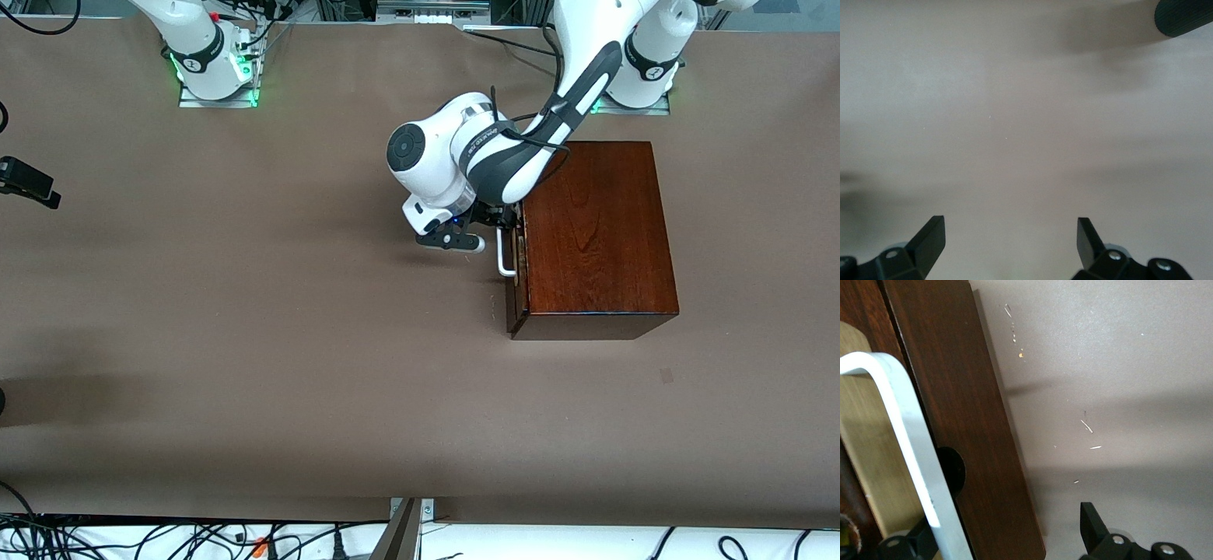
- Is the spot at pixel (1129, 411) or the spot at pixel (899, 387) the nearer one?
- The spot at pixel (899, 387)
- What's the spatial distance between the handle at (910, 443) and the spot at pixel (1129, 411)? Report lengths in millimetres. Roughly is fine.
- 184 mm
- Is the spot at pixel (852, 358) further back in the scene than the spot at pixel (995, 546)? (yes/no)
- No
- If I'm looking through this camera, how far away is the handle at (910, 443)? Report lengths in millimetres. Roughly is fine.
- 107 mm
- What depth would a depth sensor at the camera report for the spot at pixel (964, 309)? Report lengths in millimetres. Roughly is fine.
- 219 mm
